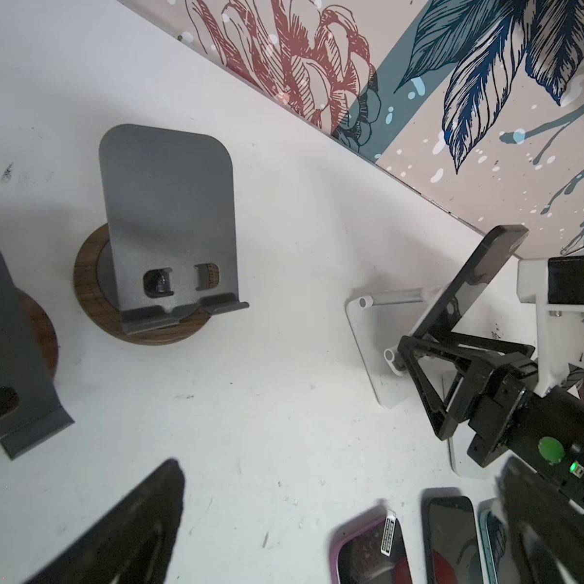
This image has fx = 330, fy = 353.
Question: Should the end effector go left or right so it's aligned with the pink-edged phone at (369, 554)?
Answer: I'd say right.

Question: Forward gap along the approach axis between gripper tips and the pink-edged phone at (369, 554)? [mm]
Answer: Approximately 77 millimeters.

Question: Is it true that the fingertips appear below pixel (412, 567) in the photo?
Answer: No.

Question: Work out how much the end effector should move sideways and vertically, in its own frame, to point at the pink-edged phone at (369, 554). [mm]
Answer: It's 23 millimeters right and 203 millimeters down in the gripper's frame.

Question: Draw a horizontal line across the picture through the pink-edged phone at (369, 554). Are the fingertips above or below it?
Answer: The fingertips appear above the pink-edged phone at (369, 554) in the picture.

